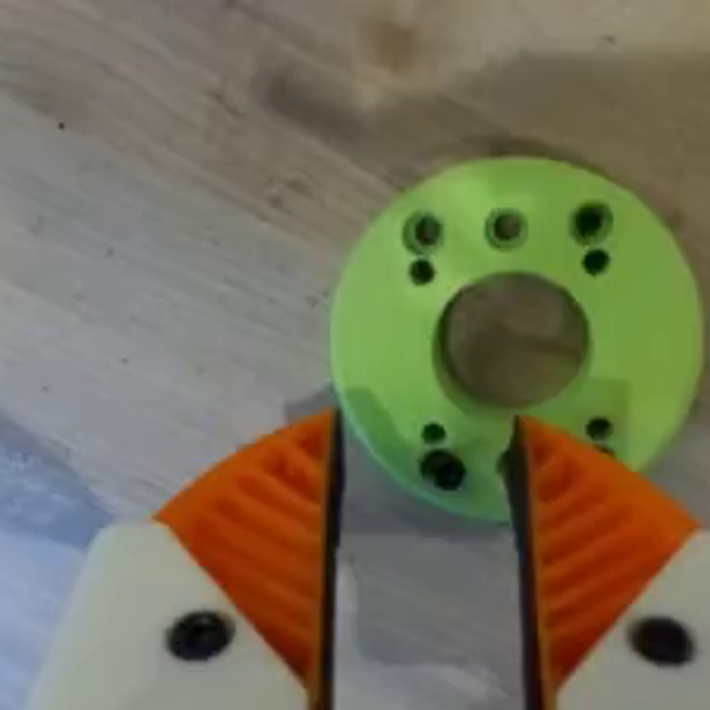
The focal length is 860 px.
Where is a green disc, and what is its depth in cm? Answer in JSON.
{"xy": [513, 215], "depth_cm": 20.1}
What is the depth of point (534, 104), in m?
0.209
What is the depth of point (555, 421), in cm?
21.9
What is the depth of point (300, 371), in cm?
23.3
